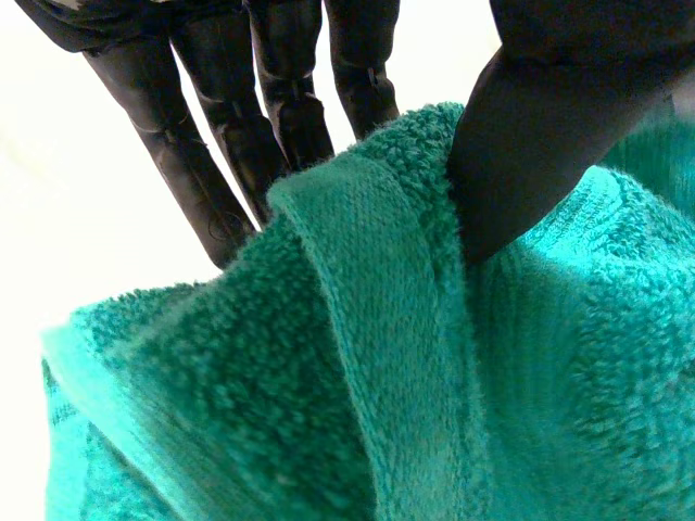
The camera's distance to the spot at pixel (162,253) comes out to 25.1 in.
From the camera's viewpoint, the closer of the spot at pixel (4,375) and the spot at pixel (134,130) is the spot at pixel (4,375).
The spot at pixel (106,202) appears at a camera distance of 23.3 in.
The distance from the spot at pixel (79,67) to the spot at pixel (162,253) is 10.7 in.
